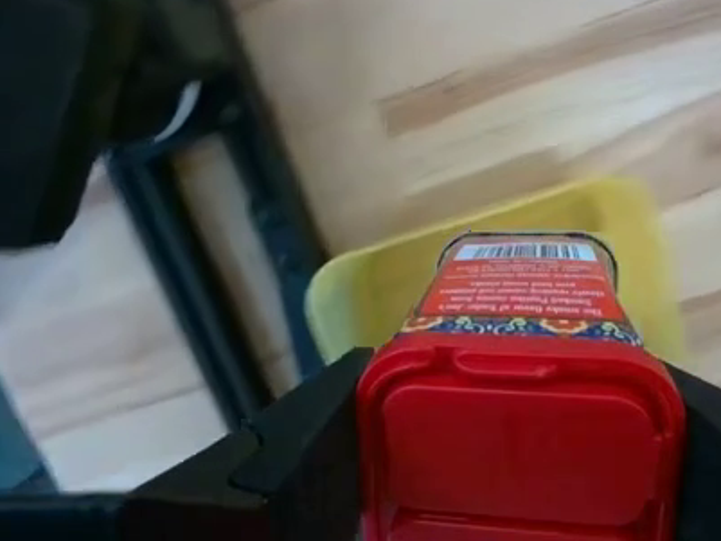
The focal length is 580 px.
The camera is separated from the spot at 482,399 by 7.6 centimeters.
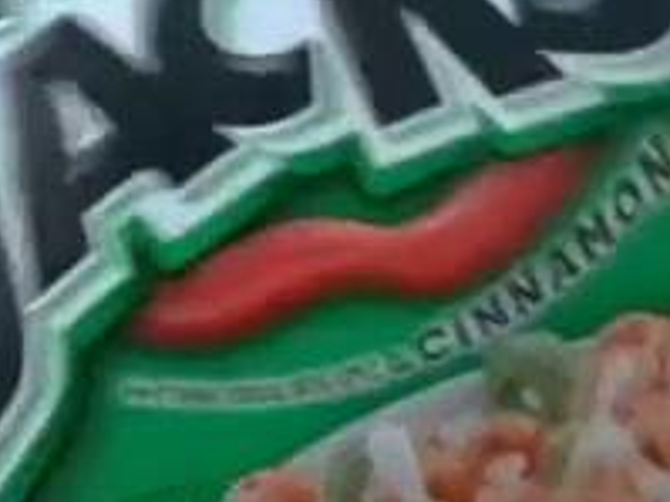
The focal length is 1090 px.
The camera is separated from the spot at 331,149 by 7.2 centimeters.
